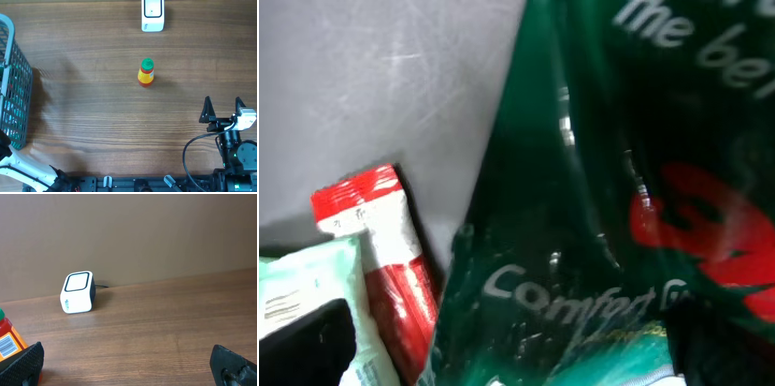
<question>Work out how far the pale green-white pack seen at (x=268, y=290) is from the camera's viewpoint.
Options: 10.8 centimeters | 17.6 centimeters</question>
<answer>10.8 centimeters</answer>
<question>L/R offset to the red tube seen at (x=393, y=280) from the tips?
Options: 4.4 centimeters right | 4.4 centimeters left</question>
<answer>4.4 centimeters left</answer>
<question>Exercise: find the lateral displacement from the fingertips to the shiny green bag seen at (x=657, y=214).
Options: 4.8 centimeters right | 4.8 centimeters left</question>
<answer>4.8 centimeters right</answer>
